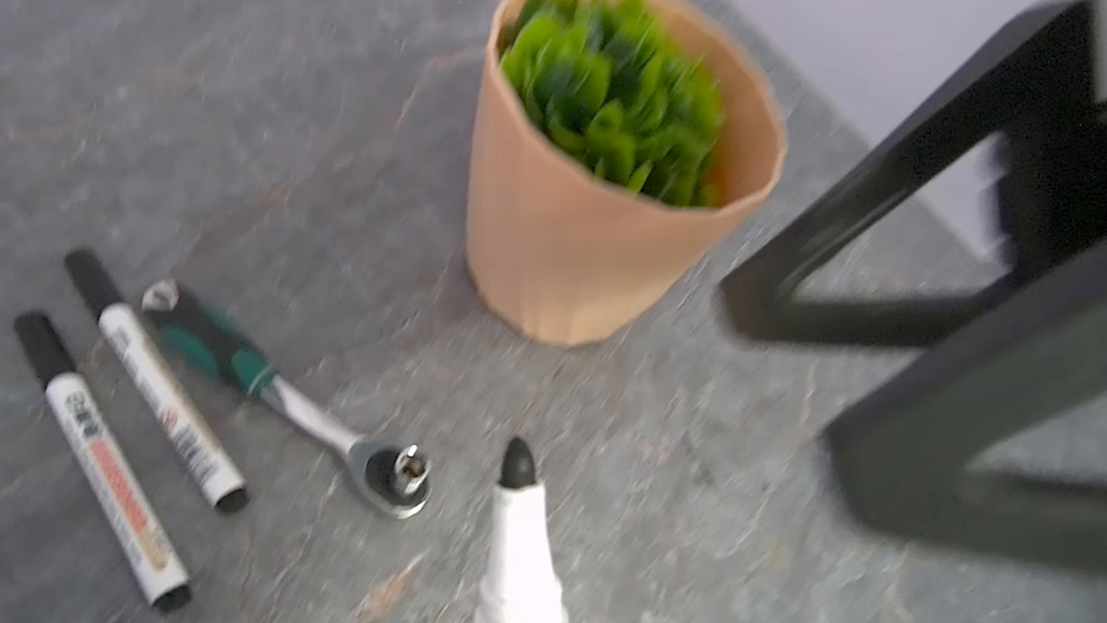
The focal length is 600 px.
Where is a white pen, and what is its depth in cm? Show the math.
Location: (216, 475)
Edge pixels: (71, 252), (239, 510)
Size in the image = √((239 - 71)² + (510 - 252)²) = 308 px
Actual size ≈ 14.0 cm
Depth = focal length · actual size / size in the image = 600 · 14.0 / 308 = 27.3 cm
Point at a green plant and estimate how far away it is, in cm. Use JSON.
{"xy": [620, 99], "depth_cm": 25.5}
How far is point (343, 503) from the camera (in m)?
0.272
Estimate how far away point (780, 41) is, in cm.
57.9
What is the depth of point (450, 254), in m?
0.347
